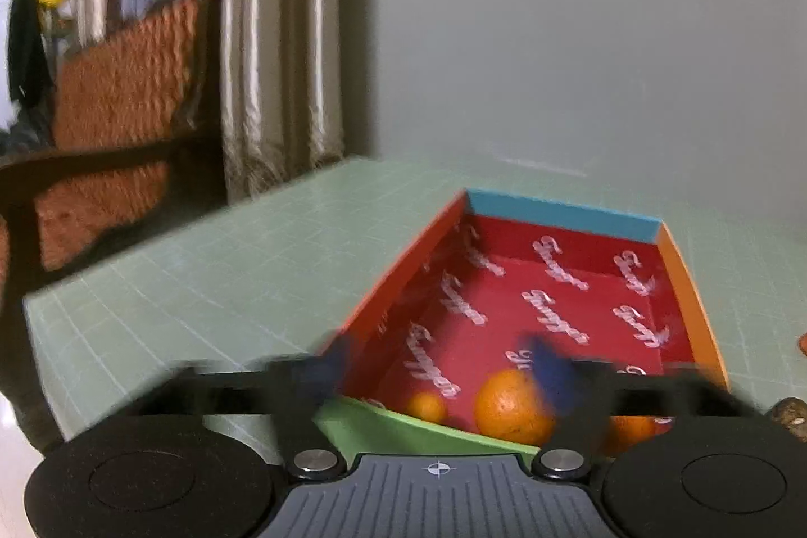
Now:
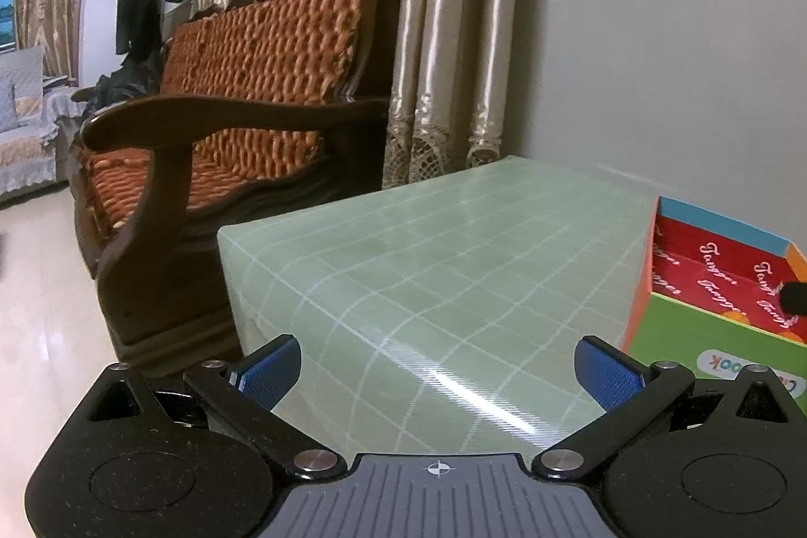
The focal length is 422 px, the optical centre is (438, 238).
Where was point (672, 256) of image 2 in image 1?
[496, 261]
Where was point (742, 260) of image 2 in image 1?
[595, 254]
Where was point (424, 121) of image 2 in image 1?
[254, 137]
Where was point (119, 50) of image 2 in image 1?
[12, 97]
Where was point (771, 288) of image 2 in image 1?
[642, 283]
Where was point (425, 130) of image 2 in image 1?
[256, 146]
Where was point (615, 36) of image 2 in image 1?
[450, 6]
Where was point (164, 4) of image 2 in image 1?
[54, 43]
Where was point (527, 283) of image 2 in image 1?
[268, 334]
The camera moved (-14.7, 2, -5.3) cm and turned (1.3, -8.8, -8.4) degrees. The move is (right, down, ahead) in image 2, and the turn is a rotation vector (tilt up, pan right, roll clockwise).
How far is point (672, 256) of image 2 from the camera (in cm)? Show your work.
Same point in image 1: (496, 261)
Lens distortion: too large to triangulate
Depth by eye ~ 39.2 cm
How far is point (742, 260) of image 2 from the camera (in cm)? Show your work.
Same point in image 1: (595, 254)
Lens distortion: too large to triangulate
Depth by eye ~ 35.9 cm
